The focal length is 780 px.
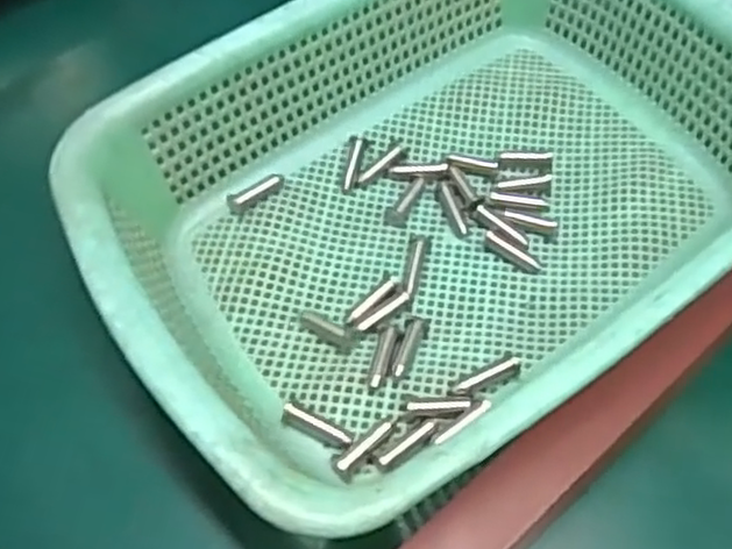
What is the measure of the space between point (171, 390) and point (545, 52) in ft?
0.925

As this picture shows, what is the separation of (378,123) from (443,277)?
0.096 metres

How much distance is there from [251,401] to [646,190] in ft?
0.717

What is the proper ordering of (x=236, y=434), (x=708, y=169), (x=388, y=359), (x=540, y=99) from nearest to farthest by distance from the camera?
(x=236, y=434) → (x=388, y=359) → (x=708, y=169) → (x=540, y=99)

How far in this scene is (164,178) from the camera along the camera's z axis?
372mm

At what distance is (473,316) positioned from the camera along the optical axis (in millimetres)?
364

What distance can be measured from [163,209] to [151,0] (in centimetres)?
22.4

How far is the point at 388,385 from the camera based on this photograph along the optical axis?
0.336 m

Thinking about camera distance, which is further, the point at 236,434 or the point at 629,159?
the point at 629,159

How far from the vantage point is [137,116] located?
346mm

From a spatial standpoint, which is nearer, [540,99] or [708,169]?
[708,169]

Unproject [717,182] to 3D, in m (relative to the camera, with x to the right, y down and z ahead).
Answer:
(0.174, -0.046, 0.372)

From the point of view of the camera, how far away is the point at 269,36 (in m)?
0.362

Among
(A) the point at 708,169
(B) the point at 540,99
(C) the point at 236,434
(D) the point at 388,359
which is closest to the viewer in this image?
(C) the point at 236,434

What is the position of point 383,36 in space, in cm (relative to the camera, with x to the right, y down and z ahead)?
(0.9, -12.3, 39.7)

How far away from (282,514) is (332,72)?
0.229 meters

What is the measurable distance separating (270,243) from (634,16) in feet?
0.713

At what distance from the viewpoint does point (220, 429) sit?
262mm

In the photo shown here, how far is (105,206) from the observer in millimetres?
322

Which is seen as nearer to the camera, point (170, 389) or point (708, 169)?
point (170, 389)

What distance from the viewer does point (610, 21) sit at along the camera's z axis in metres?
0.396

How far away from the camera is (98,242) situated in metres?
0.305

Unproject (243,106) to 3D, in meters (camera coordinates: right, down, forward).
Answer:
(-0.058, -0.081, 0.376)
